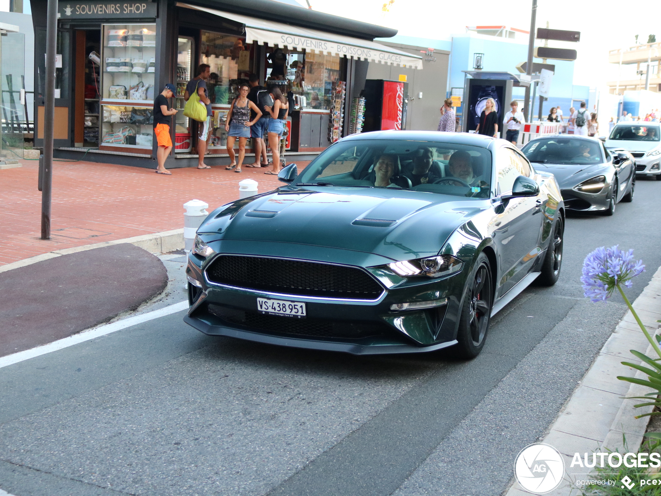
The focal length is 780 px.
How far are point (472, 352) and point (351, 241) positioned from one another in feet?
3.84

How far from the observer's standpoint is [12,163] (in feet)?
49.5

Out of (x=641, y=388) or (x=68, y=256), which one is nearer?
(x=641, y=388)

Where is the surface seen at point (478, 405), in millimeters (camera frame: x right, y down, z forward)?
(833, 885, 4392)

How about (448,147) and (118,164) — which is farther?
(118,164)

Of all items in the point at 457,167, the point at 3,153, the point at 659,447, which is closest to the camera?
the point at 659,447

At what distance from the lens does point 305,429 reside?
12.9ft

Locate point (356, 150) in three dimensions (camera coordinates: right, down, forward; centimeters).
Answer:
(21, -78, 628)

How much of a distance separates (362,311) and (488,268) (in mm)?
1235

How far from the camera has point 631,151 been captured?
21.7m

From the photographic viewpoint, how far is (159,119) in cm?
1489

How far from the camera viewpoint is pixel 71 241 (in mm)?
8239

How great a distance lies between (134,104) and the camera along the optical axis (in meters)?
16.3

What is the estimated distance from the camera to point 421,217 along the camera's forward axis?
4985 mm

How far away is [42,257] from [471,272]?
4.44 meters

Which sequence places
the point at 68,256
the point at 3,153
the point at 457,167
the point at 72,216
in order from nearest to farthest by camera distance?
the point at 457,167
the point at 68,256
the point at 72,216
the point at 3,153

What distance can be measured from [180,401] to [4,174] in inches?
437

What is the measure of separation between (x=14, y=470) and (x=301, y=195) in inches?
112

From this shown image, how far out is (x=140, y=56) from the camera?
1620 cm

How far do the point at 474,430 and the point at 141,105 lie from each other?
44.8ft

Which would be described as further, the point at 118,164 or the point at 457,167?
the point at 118,164

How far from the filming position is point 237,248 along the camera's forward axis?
15.6 feet

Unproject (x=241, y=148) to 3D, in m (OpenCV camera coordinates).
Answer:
(-1.87, -2.10, 16.40)
